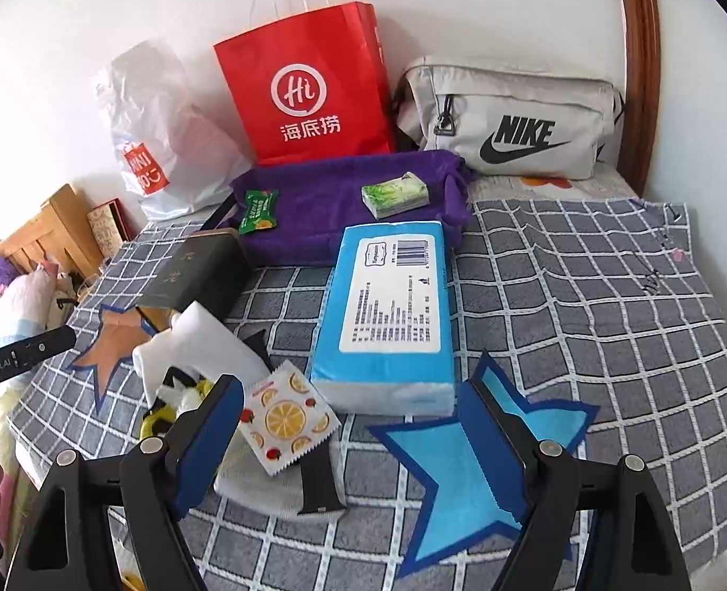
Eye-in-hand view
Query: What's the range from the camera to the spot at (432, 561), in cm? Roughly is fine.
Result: 14 cm
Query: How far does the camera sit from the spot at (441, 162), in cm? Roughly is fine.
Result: 42 cm
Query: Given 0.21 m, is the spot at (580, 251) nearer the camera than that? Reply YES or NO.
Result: NO
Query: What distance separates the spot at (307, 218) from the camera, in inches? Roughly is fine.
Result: 17 in
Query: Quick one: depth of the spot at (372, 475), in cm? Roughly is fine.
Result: 19 cm
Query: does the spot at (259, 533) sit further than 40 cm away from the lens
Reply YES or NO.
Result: NO
